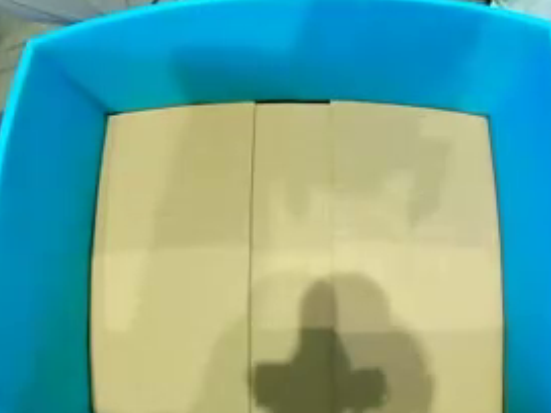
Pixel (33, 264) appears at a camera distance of 274 mm.
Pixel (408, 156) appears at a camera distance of 357 mm.
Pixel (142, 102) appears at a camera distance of 382 mm.
